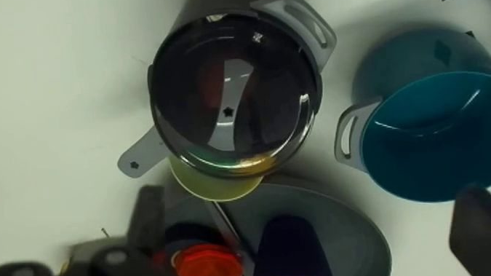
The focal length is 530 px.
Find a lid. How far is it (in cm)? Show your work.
Location: (233, 88)
Endpoints: (152, 103), (317, 88)
Span in pixels = sqrt((317 - 152)**2 + (103 - 88)**2) = 166 px
Real span ~ 11.2 cm
Depth = focal length * real span / span in pixels = 530 * 11.2 / 166 = 35.8 cm
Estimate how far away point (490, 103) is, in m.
0.417
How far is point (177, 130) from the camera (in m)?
0.377
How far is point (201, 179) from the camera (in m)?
0.438
